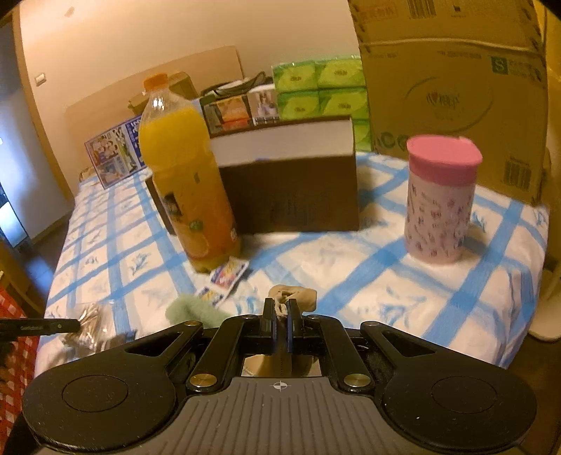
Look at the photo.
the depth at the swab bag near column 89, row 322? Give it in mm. About 307 millimeters
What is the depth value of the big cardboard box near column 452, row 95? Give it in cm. About 33.3 centimeters
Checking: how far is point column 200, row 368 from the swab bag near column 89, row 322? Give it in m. About 0.372 meters
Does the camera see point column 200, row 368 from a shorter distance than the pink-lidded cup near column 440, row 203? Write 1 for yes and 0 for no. 1
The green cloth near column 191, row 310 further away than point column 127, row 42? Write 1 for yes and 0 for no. 0
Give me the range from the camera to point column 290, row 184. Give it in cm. About 33.9 centimeters
